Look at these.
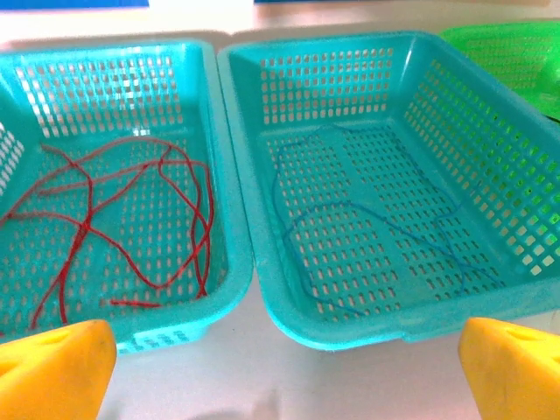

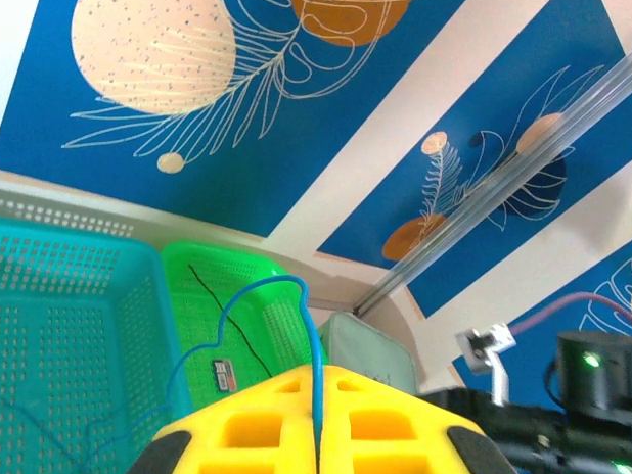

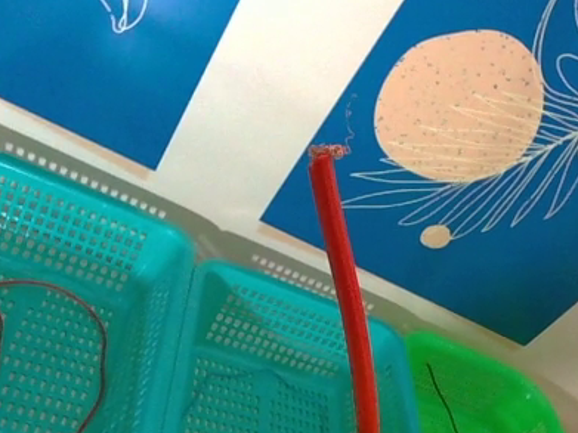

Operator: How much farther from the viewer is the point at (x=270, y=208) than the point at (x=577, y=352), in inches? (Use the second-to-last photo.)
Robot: Approx. 14.1in
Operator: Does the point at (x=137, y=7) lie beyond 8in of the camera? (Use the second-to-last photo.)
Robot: Yes
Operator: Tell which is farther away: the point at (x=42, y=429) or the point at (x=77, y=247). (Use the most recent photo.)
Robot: The point at (x=77, y=247)
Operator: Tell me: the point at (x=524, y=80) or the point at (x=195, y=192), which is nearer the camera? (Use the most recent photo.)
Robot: The point at (x=524, y=80)
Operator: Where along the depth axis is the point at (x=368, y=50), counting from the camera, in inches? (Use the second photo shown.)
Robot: Approx. 21.0in
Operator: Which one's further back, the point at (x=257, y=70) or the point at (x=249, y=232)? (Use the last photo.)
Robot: The point at (x=249, y=232)
